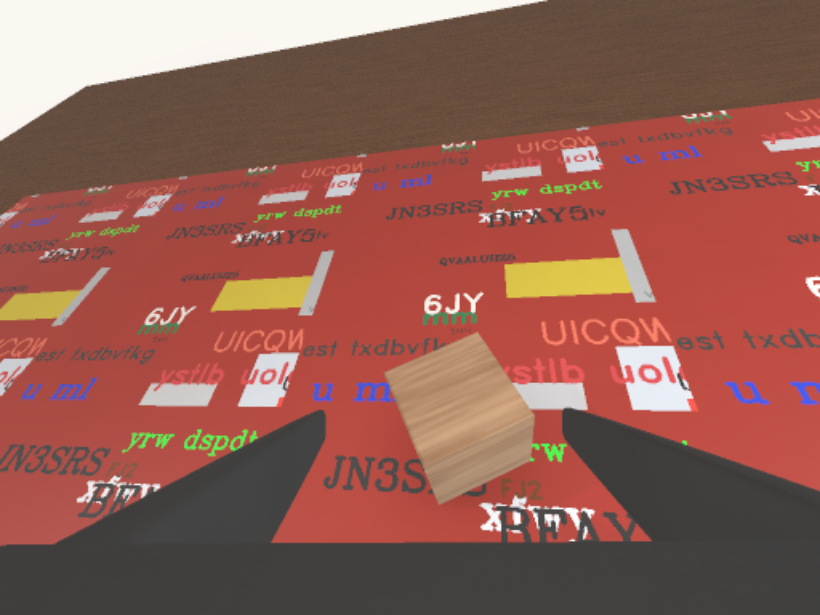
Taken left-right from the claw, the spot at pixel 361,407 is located 4.8 cm to the left.
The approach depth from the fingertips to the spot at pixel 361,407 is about 11.1 cm.
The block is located 3.6 cm from the end effector's fingertips.
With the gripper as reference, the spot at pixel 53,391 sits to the left.
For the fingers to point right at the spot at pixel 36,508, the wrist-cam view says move down.
